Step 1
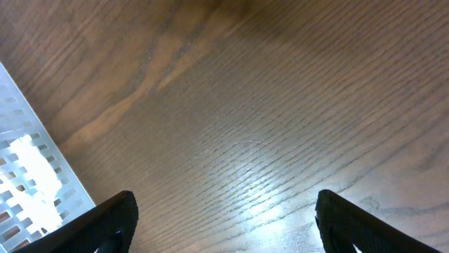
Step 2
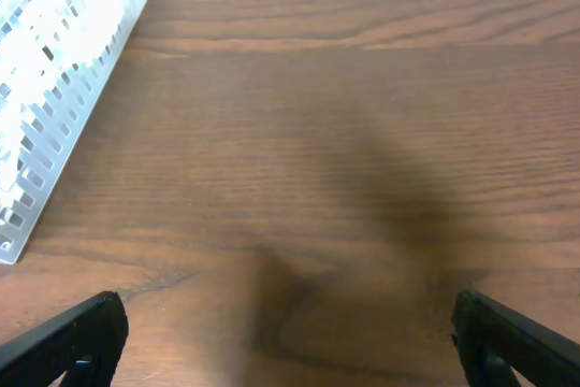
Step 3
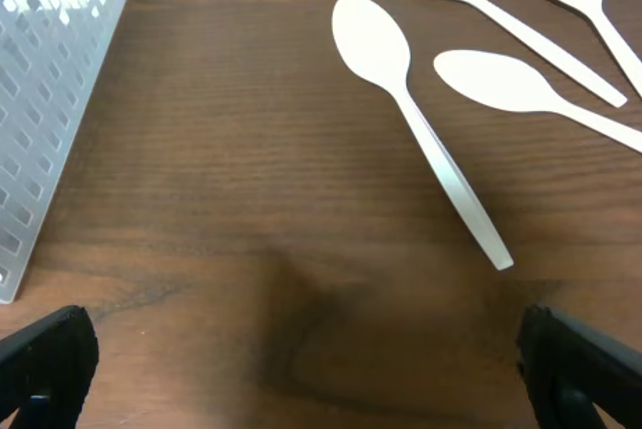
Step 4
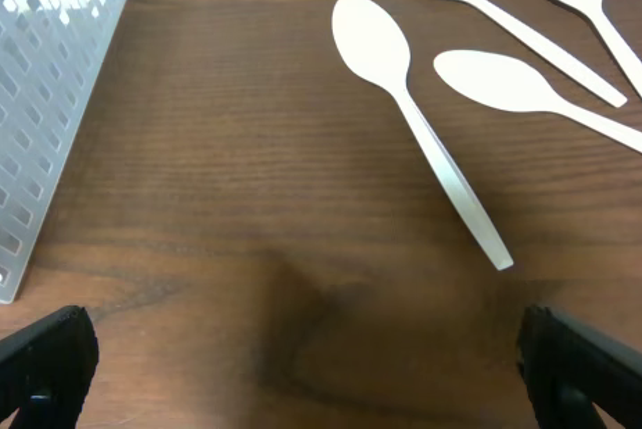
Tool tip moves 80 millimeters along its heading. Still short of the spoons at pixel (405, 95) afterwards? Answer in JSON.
{"estimate": true}
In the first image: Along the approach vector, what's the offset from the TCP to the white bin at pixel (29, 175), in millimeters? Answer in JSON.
{"estimate_mm": 98}
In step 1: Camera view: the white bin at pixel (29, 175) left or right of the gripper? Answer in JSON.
{"estimate": "left"}
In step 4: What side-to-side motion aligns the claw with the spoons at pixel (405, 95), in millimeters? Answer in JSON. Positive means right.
{"right_mm": 56}
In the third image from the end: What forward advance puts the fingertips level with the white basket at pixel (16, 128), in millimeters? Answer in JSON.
{"estimate_mm": 119}
